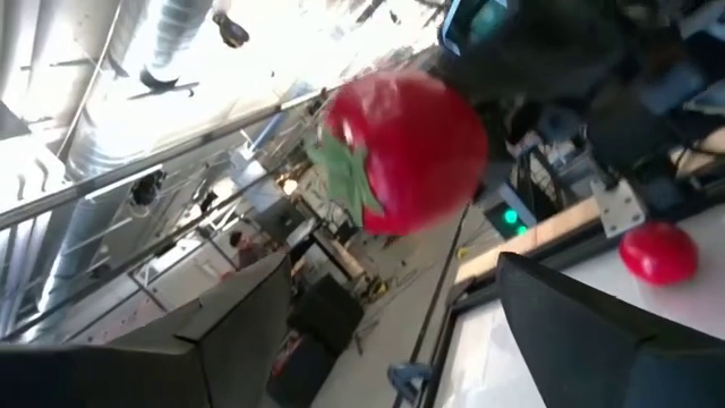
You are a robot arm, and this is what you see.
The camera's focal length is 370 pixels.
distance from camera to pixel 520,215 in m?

It's roughly 1.68 m from the lens.

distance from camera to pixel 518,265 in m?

0.09 m from the camera.

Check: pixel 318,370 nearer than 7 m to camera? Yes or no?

Yes

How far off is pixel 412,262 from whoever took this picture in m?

3.92 m, roughly.

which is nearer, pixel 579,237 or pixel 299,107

Pixel 579,237, by the look of it.

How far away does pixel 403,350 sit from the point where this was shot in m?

Around 2.54 m.

